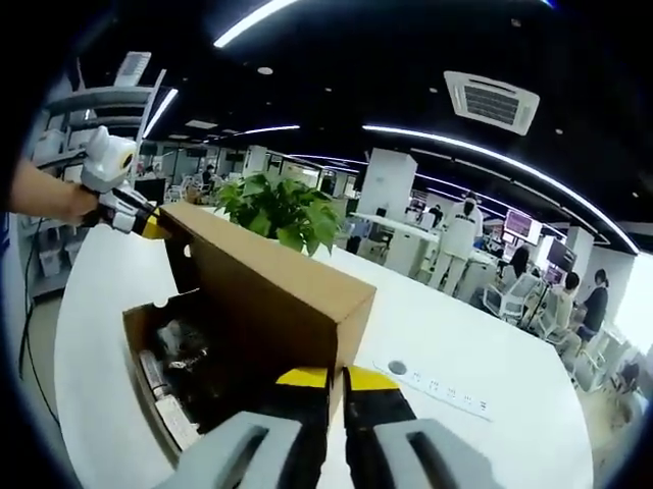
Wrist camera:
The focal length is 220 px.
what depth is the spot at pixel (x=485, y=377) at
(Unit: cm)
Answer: Its depth is about 37cm.
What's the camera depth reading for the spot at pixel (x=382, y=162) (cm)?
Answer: Its depth is about 515cm.
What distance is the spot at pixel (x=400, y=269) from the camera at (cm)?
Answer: Roughly 316cm.
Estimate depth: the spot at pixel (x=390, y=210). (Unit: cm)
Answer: Close to 532cm.
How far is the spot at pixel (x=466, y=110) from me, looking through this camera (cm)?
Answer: It's about 171cm away.
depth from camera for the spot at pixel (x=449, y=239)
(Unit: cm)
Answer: The spot at pixel (x=449, y=239) sits about 238cm away.
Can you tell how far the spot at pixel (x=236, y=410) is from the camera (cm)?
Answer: Roughly 18cm from the viewpoint.
